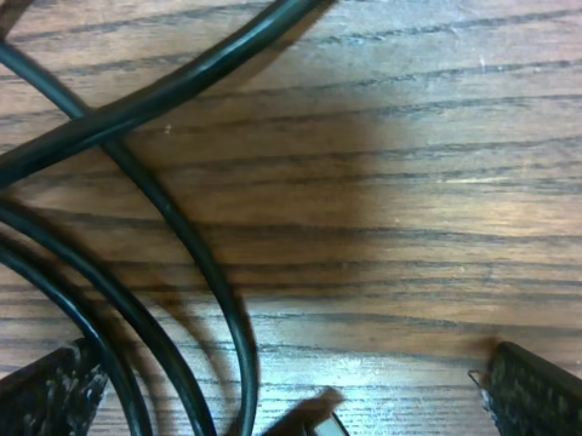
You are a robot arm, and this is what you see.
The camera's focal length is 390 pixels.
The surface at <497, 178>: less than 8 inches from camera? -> yep
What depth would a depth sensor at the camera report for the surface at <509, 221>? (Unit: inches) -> 3.5
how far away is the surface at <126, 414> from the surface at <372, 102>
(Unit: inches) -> 3.8
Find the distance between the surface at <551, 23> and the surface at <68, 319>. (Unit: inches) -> 5.0
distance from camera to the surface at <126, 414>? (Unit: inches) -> 3.9
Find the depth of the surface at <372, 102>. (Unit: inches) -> 3.3
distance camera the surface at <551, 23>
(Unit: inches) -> 3.1
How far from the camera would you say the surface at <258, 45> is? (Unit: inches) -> 3.2
